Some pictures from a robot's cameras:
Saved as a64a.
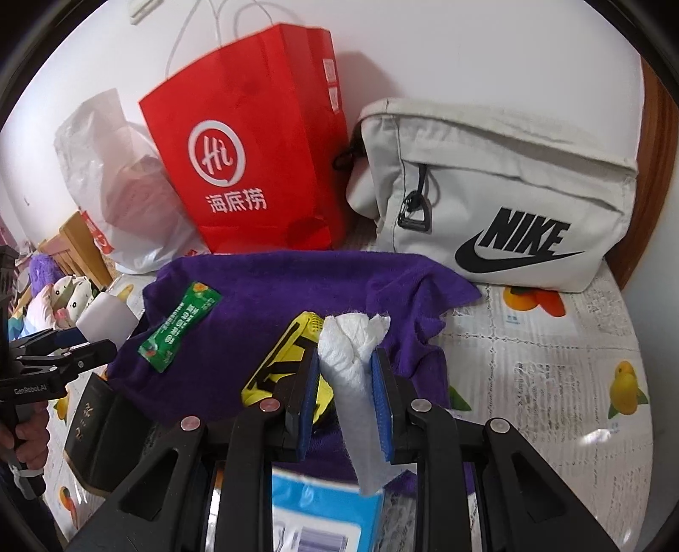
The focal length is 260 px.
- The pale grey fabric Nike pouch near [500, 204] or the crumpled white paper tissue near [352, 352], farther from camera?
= pale grey fabric Nike pouch
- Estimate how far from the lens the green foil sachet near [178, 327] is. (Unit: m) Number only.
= 0.267
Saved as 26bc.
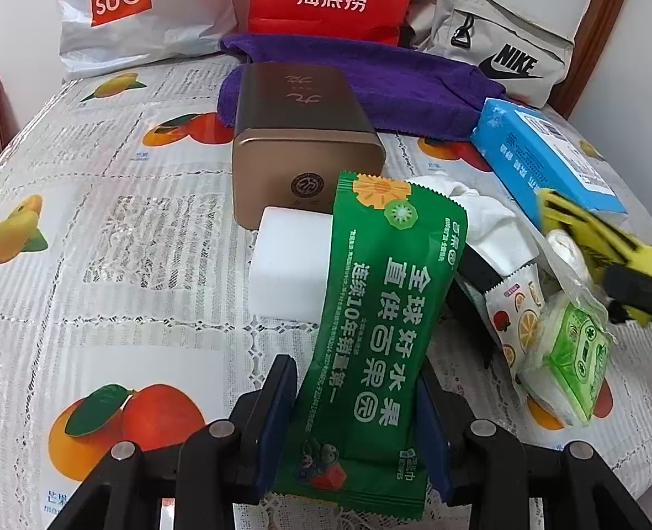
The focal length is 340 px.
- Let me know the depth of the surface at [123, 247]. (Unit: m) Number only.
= 0.173
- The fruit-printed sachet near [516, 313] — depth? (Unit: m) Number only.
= 0.157
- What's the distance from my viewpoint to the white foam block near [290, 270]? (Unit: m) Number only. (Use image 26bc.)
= 0.148
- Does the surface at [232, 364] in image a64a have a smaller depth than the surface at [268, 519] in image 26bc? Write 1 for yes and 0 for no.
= 0
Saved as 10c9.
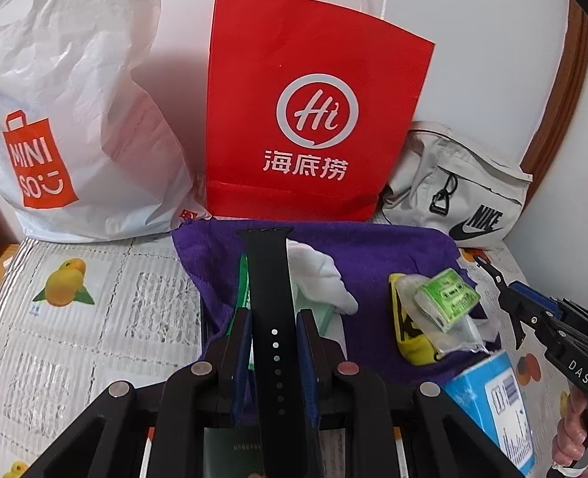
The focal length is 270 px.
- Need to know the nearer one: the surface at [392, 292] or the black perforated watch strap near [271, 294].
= black perforated watch strap near [271, 294]
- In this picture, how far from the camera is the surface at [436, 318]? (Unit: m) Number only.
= 0.244
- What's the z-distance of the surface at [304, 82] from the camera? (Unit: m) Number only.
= 0.233
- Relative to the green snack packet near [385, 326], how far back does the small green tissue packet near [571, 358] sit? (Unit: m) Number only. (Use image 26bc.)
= 0.028
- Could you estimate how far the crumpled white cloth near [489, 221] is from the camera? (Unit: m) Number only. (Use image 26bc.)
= 0.167
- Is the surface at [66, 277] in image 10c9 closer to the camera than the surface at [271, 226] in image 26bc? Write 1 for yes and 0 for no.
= 0
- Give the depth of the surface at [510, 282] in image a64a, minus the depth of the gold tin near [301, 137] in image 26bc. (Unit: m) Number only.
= 0.076
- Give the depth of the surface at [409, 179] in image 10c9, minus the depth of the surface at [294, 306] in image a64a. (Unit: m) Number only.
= 0.089
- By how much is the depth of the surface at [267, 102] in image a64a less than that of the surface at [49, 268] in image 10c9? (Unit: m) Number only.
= 0.032
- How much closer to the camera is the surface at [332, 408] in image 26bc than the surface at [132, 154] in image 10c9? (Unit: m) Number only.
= 0.102
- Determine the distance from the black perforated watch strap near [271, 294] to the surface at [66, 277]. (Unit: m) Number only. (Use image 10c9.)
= 0.259
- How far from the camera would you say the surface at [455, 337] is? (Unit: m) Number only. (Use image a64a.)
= 0.227
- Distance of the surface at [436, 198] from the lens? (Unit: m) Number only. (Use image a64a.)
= 0.217
